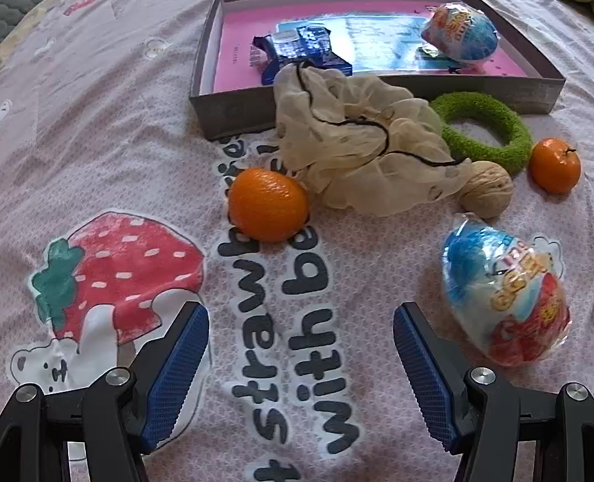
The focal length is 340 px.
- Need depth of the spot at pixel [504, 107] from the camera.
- 19.6 cm.
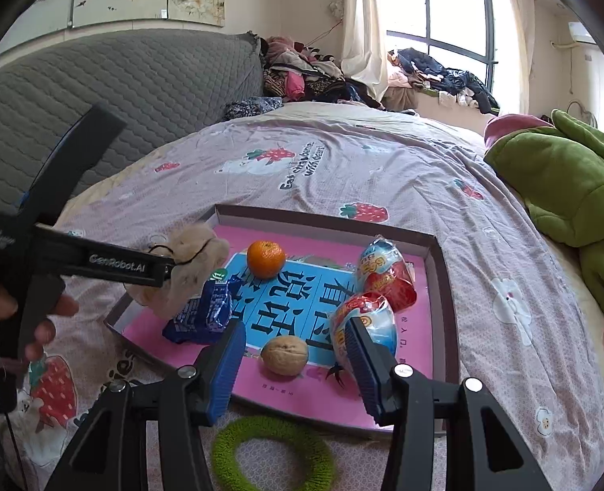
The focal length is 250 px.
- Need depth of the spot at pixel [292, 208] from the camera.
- 37.6 cm.
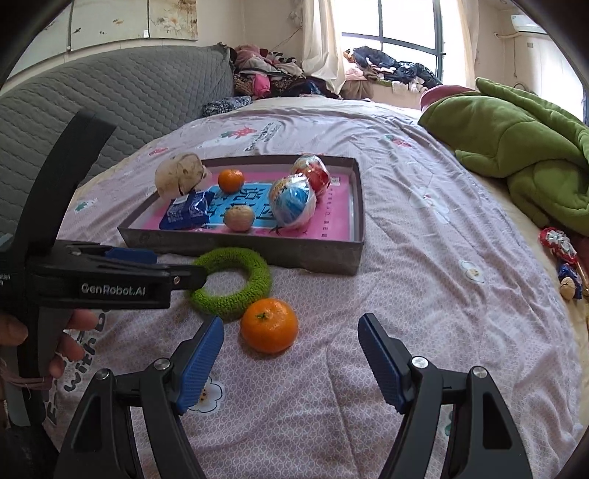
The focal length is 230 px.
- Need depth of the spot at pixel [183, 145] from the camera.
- 56.8 cm.
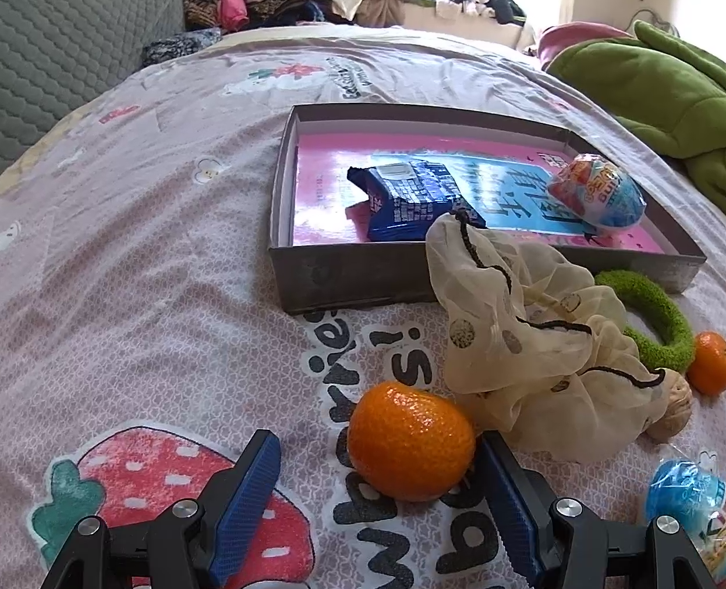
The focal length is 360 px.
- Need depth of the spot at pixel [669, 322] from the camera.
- 15.1 cm.
